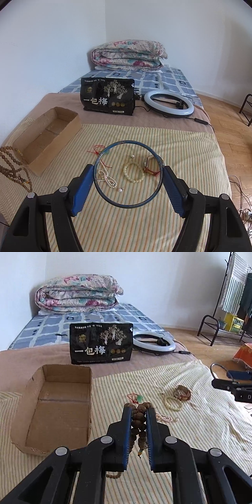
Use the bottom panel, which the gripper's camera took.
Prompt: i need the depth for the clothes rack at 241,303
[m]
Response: 1.676 m

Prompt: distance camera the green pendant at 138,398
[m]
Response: 0.425 m

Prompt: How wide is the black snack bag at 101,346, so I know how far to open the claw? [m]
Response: 0.148 m

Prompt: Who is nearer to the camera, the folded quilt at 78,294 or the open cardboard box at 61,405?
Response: the open cardboard box

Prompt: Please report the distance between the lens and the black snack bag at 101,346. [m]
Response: 0.510 m

